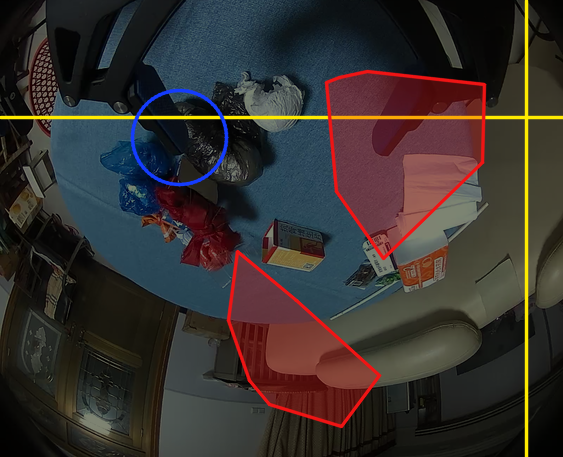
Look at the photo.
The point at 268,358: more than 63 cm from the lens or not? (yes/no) Yes
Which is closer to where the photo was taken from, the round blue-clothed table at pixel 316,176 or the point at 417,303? round blue-clothed table at pixel 316,176
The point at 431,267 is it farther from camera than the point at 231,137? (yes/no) Yes
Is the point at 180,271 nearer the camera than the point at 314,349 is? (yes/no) Yes
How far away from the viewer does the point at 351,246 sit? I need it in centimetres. 36.0
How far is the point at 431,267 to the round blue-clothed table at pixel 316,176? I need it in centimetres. 23.5
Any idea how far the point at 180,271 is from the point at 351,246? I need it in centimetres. 37.3
